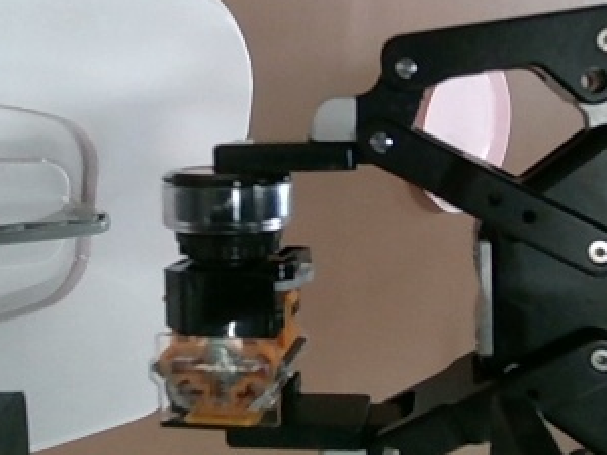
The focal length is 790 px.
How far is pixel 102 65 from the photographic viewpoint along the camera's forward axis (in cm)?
36.3

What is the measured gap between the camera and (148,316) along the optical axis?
1.368ft

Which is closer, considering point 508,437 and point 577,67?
point 508,437

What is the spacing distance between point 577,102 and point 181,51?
0.256 m

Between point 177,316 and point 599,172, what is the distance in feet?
0.315

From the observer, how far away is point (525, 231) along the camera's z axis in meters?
0.171

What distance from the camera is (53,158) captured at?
0.357m

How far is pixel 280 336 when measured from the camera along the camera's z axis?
0.568ft

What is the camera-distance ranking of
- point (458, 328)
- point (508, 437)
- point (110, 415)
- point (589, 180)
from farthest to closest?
point (458, 328) → point (110, 415) → point (589, 180) → point (508, 437)

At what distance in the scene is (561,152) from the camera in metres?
0.179

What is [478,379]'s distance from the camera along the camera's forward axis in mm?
184

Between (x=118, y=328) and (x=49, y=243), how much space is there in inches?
2.49

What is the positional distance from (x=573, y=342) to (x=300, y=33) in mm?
534

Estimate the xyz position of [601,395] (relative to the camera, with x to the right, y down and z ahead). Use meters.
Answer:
(0.064, 0.036, 0.173)

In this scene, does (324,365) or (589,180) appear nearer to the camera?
(589,180)

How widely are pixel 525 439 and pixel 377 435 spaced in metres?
0.062

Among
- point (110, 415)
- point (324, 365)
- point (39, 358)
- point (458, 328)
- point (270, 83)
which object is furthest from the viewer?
point (458, 328)

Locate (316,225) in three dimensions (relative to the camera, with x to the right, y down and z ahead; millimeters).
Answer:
(12, -3, 741)

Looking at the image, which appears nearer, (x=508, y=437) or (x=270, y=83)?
(x=508, y=437)

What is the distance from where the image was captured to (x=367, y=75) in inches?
29.33

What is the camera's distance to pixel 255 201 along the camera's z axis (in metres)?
0.167

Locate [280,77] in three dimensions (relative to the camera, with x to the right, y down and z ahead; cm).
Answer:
(-2.0, -12.8, 66.0)

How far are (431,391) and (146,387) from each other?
0.265 meters
